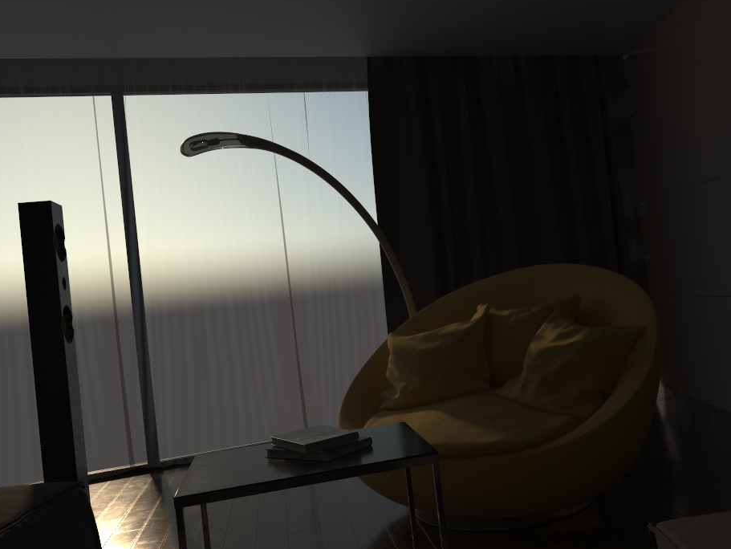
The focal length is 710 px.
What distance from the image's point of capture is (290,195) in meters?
4.96

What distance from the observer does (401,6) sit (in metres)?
3.84

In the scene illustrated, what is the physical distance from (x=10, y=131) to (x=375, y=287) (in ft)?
8.25

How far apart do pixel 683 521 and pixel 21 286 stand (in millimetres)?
4224

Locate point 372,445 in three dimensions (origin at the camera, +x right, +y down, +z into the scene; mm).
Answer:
(20, 445, 1865)

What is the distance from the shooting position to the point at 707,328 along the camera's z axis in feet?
13.9

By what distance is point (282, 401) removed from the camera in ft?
16.0

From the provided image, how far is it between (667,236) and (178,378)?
3421mm

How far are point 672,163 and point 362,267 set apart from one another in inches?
88.0

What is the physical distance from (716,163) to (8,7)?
12.5 feet

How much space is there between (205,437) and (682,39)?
12.9 feet

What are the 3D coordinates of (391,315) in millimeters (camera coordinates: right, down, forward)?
(172, 273, 4688)

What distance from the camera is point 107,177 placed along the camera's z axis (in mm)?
4714

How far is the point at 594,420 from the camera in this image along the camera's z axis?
2461mm

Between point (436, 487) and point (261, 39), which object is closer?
point (436, 487)

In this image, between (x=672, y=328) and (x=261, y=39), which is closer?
(x=261, y=39)

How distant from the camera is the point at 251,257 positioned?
16.0 feet

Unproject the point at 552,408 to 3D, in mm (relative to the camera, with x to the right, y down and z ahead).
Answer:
(715, 516, 2658)

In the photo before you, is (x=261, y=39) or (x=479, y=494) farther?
(x=261, y=39)

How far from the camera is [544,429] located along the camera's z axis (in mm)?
2533

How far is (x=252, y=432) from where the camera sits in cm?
484

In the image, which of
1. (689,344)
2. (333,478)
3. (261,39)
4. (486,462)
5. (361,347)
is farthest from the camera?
(361,347)

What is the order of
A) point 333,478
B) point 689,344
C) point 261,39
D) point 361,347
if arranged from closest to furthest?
point 333,478 → point 261,39 → point 689,344 → point 361,347
